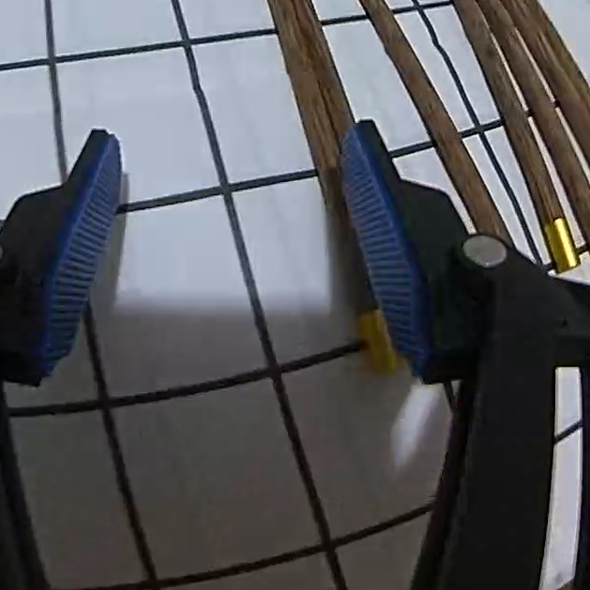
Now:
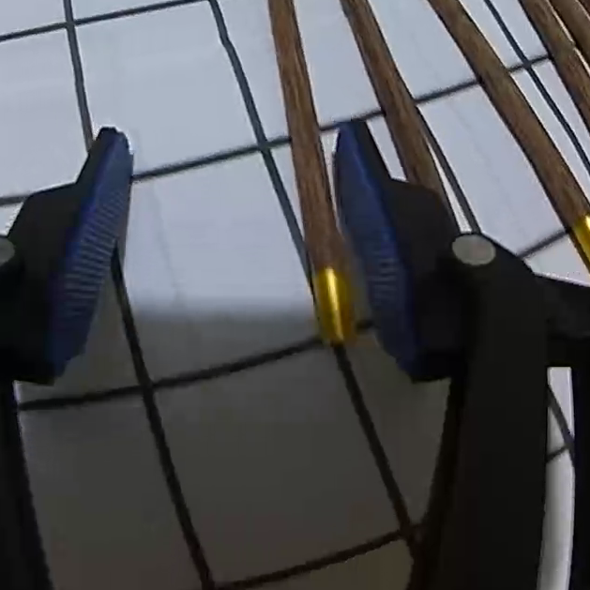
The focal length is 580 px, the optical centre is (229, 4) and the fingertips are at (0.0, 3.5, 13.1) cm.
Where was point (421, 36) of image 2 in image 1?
[381, 96]
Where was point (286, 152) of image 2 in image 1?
[246, 196]
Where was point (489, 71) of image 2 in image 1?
[443, 135]
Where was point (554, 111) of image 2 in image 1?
[501, 178]
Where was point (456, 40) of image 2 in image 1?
[414, 102]
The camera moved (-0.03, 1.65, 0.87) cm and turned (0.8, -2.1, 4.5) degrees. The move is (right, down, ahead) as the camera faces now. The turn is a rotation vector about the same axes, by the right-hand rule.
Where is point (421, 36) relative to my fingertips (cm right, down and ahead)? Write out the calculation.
In image 1: (381, 96)
Lens distortion: small
Corrected for the turn = (381, 96) rotated by (-0.8, 2.1, -4.5) degrees = (411, 92)
Shift in y = 92 − 36 = 56 px
Pixels from centre = 92 − 4 = 88 px
Depth = (focal length × move down − pixels from centre × move ahead) / shift = (580 × 1.65 − 88 × 0.87) / 56 = (957 − 76.56) / 56 = 880.44 / 56 = 15.7 cm
Right of the camera ≈ 5.4 cm
Down from the camera ≈ 0.9 cm
Offset = (right, down, depth) − fingertips = (5.4, 0.9, 15.7) − (0.0, 3.5, 13.1) = (5.4, -2.6, 2.6) cm
Between the fingers? no
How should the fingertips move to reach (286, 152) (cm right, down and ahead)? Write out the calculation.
In image 1: (246, 196)
Lens distortion: too large to triangulate
Depth ≈ 13.1 cm
Right of the camera = (x − centre x) × depth / focal length = (286 − 229) × 13.1 / 580 = 1.3 cm
Down from the camera = (y − centre y) × depth / focal length = (152 − 4) × 13.1 / 580 = 3.3 cm
Offset = (right, down, depth) − fingertips = (1.3, 3.3, 13.1) − (0.0, 3.5, 13.1) = (1.3, -0.2, 0.0) cm
Between the fingers? yes
